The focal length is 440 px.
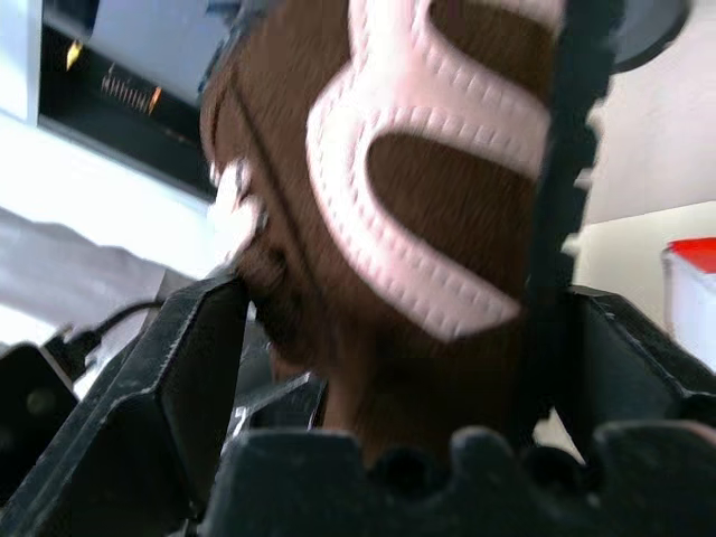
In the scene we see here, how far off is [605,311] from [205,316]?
0.067 m

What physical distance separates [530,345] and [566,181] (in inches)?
1.20

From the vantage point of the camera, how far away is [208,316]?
0.076 m

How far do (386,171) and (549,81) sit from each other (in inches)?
1.24

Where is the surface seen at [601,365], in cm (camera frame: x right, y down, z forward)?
(4.1, 1.6, 7.3)

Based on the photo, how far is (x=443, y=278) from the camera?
0.257 ft

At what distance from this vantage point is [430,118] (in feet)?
0.247

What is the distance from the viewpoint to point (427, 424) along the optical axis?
9.1 cm

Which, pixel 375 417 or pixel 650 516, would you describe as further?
pixel 375 417

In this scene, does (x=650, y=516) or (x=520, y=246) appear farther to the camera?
(x=520, y=246)

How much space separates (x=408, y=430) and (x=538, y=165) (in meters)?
0.058

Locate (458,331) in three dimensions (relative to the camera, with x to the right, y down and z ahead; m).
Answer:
(0.019, 0.012, 0.081)

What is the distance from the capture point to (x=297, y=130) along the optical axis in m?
0.083

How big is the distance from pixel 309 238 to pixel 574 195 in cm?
4.9

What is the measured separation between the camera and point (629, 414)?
6.7 centimetres

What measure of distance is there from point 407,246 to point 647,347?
0.131ft

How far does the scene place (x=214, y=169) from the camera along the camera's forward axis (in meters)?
0.093

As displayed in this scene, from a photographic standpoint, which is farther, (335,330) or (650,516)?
(335,330)

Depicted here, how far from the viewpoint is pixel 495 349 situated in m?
0.082

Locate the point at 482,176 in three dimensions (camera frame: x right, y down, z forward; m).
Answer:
(0.022, -0.016, 0.076)

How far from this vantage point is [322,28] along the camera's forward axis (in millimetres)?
77
